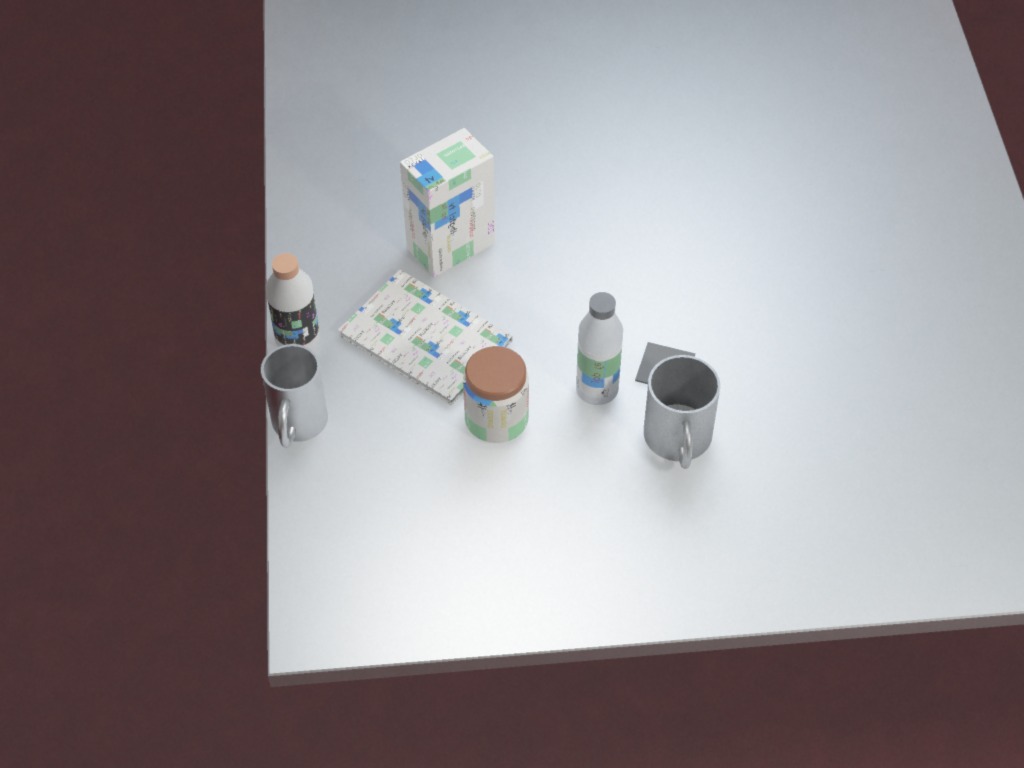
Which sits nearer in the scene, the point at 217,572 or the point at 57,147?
the point at 217,572

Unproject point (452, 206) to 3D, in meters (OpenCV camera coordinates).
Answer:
(-0.072, -0.215, 2.066)

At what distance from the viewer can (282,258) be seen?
78.04 inches

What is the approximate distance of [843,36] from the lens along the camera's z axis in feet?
7.881

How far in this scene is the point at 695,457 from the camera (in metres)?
1.981

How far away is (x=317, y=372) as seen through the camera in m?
1.932

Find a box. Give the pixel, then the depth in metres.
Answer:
[448,201], 2.054 metres

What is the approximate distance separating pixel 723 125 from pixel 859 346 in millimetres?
400

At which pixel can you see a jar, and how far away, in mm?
(496, 394), 1917 mm

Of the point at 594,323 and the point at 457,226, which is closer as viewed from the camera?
the point at 594,323

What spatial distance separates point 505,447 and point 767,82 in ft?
2.307

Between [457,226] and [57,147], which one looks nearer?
[457,226]

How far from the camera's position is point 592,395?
2.013 metres

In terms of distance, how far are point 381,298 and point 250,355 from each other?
1.183m

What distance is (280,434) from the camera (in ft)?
6.316

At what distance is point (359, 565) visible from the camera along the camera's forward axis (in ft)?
6.232

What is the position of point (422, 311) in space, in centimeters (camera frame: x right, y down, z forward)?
(-11.0, -8.9, 209.8)

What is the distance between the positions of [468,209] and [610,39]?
0.454 metres

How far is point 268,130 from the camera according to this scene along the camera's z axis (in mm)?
2298
